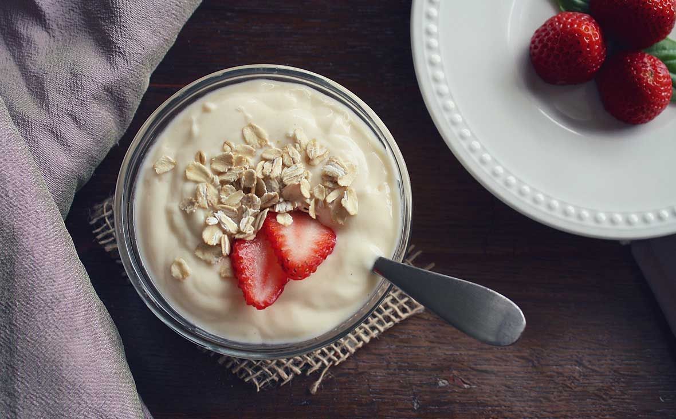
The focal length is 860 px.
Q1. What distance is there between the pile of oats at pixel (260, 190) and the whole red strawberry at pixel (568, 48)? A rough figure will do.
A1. around 15 centimetres

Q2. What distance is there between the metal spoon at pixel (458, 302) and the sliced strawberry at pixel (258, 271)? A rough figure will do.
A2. around 8 centimetres

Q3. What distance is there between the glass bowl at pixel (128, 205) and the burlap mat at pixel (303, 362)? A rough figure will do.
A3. around 11 centimetres

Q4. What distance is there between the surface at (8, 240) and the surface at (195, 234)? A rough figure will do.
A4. around 7 centimetres

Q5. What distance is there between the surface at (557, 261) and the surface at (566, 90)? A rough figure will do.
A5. around 8 centimetres

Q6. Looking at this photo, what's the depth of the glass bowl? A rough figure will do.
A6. around 36 centimetres

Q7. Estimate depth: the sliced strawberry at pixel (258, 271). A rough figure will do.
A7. around 34 centimetres

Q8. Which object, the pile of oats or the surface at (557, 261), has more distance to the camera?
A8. the surface at (557, 261)

